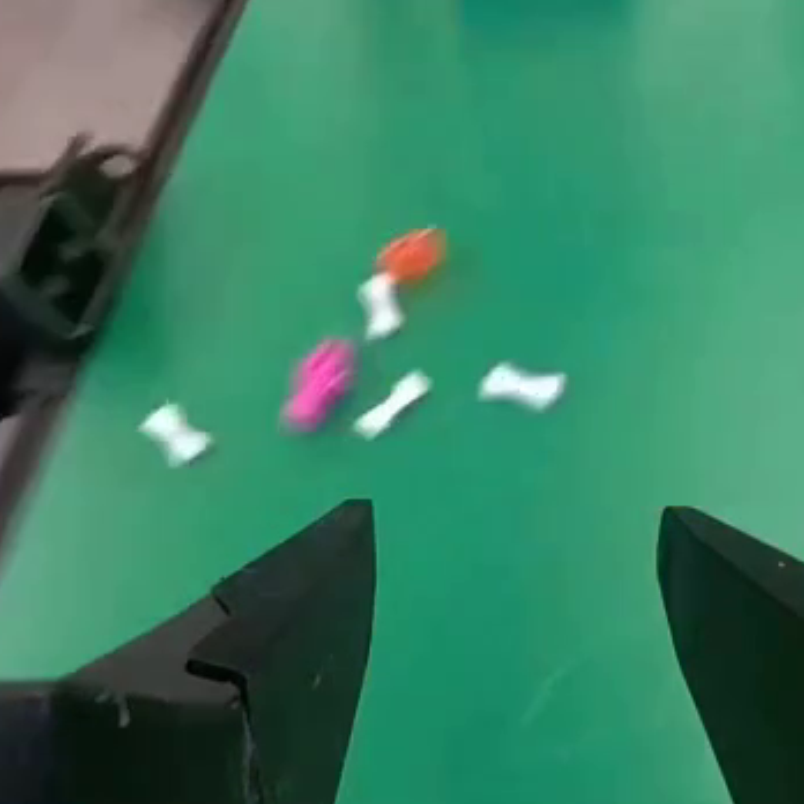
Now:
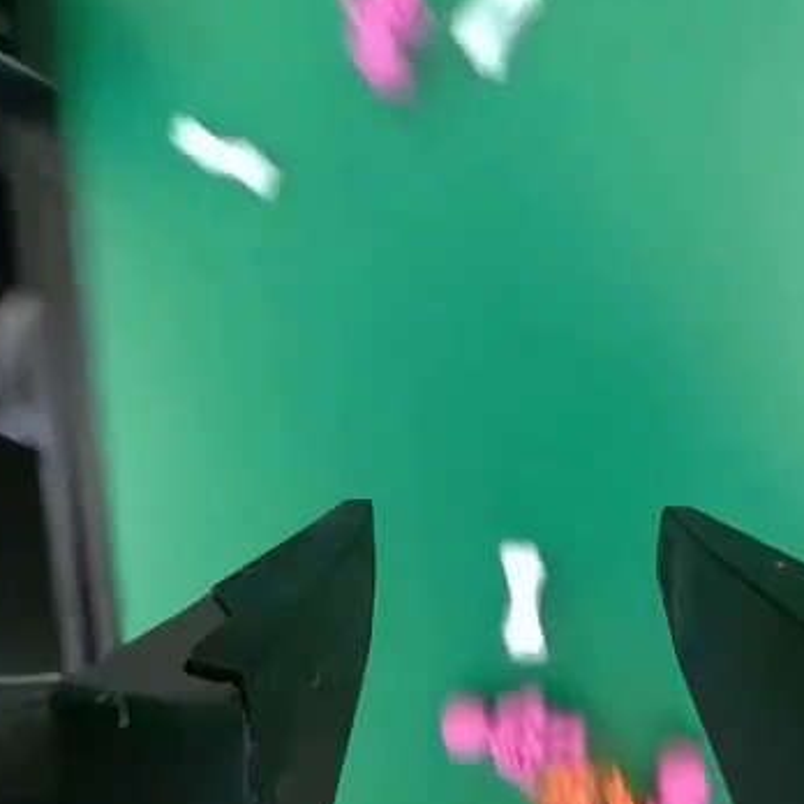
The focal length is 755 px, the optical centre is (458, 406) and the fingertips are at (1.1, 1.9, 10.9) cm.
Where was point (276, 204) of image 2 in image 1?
[197, 478]
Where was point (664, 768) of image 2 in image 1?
out of view
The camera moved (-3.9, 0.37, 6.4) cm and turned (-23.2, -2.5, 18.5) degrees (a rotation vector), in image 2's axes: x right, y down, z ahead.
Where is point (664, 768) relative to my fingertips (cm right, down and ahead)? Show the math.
In image 1: out of view, so can't triangulate
Depth by eye: about 18.1 cm
Right of the camera = (x - centre x) * depth / focal length = (664 - 458) * 18.1 / 755 = 4.9 cm
Down from the camera = (y - centre y) * depth / focal length = (768 - 406) * 18.1 / 755 = 8.7 cm
From the fingertips = (right, down, depth) - fingertips = (4.9, 8.7, 18.1) - (1.1, 1.9, 10.9) = (3.8, 6.8, 7.2) cm
Is that point where the fingertips would close? no
